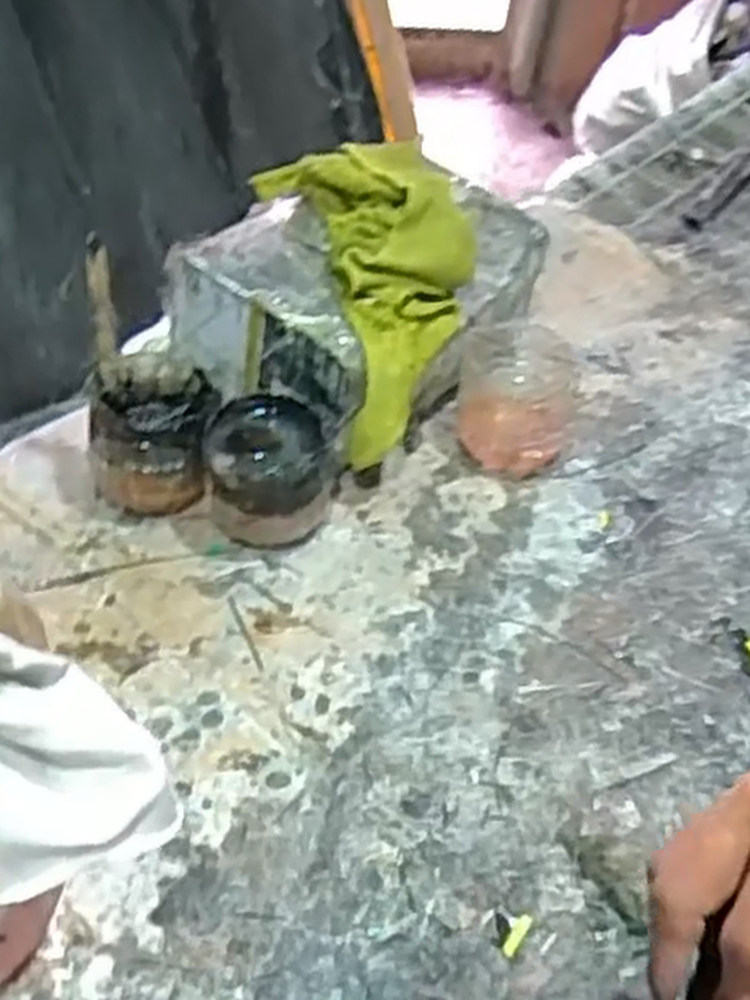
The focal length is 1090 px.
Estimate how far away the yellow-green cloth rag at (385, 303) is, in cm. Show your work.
Edge pixels: (276, 167), (379, 467)
Physical size ≈ 21.3 cm
Size in pixels = sqrt((379 - 276)^2 + (467 - 167)^2) = 317 px
Distance from the camera = focal length * physical size / size in pixels = 1090 * 21.3 / 317 = 73.2 cm
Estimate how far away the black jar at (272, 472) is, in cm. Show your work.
Edge pixels: (271, 393), (271, 551)
Physical size ≈ 10.1 cm
Size in pixels = 551 - 393 = 158 px
Distance from the camera = focal length * physical size / size in pixels = 1090 * 10.1 / 158 = 69.7 cm
